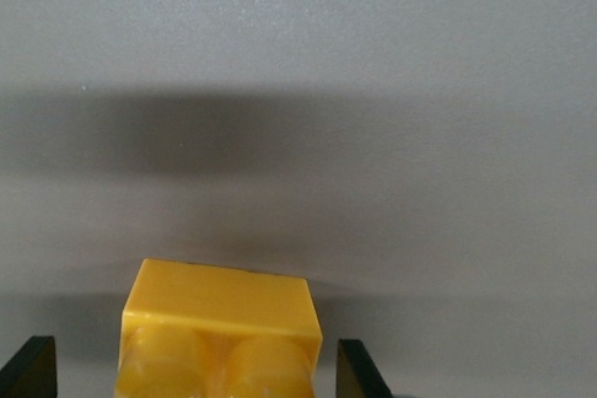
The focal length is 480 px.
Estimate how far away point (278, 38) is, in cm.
15.4
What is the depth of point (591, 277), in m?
0.18
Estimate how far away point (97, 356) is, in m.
0.19
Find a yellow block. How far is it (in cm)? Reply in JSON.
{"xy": [226, 335], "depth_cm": 14.7}
